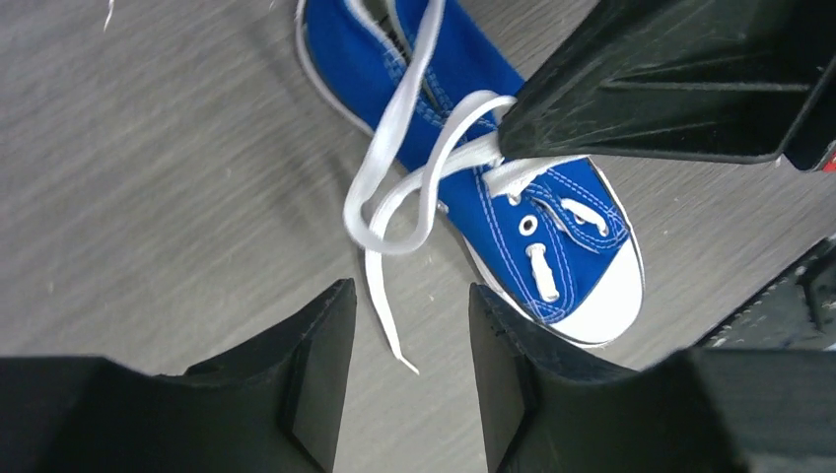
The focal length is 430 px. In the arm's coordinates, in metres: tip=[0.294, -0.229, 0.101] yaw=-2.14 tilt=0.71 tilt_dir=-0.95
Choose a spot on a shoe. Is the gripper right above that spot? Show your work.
Shoe: at (404, 66)
Where the gripper would land: (361, 238)
Error right in the picture: about 0.005 m
Error up in the picture: about 0.078 m
Picture right, in the arm's axes = (cos(yaw), sin(yaw)) = (cos(-2.14), sin(-2.14)) = (-0.539, -0.842)
Picture up, in the arm's axes = (-sin(yaw), cos(yaw)) = (0.842, -0.539)
Move = error right * picture right + error up * picture up = 0.005 * (-0.539, -0.842) + 0.078 * (0.842, -0.539) = (0.063, -0.046) m
Goal = tip + move = (0.294, -0.229) + (0.063, -0.046) = (0.357, -0.275) m
Length of the move = sqrt(0.063^2 + (-0.046)^2) = 0.078 m
Lined up (within 0.02 m)? 0.078 >= 0.02, so no
